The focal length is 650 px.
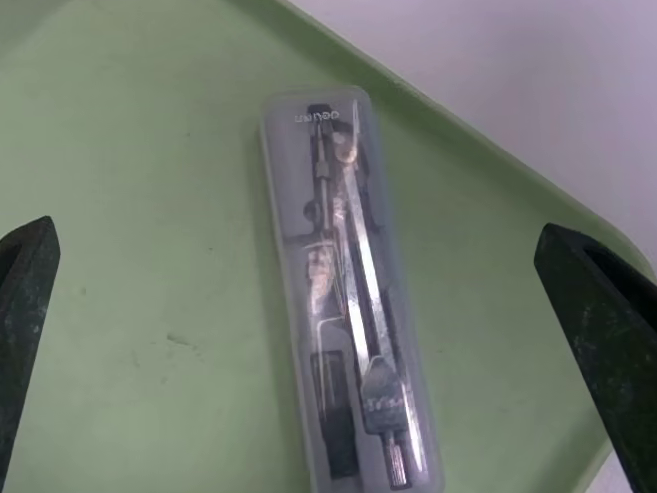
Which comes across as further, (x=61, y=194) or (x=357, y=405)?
(x=61, y=194)

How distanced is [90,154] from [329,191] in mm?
81

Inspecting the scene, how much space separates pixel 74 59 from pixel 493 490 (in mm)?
194

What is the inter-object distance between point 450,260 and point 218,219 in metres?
0.07

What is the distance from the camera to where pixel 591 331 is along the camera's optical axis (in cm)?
10.9

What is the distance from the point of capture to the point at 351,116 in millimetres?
206

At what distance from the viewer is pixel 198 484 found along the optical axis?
180mm

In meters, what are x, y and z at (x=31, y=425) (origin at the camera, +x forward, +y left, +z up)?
(0.179, 0.087, -0.053)

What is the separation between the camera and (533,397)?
199mm

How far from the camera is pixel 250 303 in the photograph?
198mm

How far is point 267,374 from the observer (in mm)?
192

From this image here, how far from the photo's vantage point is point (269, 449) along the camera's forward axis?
0.18 meters

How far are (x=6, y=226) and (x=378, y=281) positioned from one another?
119 mm

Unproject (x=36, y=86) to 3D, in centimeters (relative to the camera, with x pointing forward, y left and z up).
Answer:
(21.4, 10.1, 5.6)

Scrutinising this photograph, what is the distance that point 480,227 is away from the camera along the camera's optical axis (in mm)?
214

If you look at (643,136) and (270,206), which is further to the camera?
(643,136)

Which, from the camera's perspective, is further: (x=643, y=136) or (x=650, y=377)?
(x=643, y=136)
